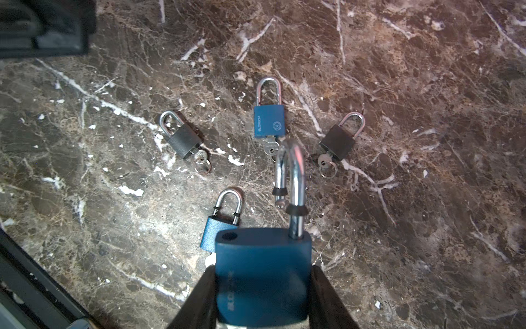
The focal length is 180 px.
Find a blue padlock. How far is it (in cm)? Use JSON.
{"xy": [269, 114], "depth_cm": 21.8}
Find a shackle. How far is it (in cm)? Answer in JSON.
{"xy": [265, 79], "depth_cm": 23.0}
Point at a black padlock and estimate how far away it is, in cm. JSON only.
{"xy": [185, 139], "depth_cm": 22.0}
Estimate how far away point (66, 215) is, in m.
0.231
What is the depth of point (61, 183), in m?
0.234
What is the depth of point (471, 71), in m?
0.230
